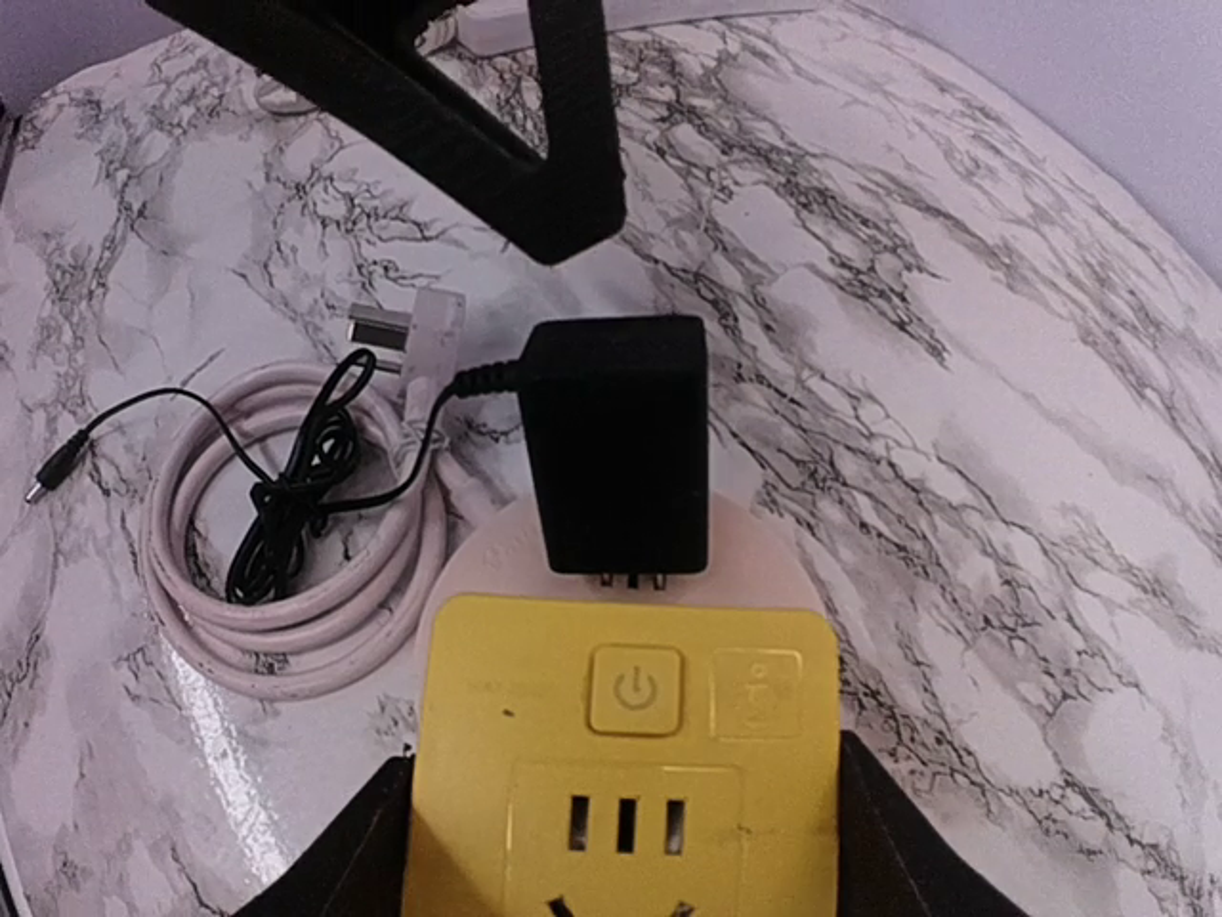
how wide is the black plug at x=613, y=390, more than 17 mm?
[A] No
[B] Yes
B
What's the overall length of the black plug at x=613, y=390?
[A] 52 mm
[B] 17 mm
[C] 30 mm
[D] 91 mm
A
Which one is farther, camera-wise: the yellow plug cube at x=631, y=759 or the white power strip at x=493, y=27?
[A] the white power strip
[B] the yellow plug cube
A
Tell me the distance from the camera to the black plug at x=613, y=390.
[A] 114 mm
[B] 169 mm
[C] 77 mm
A
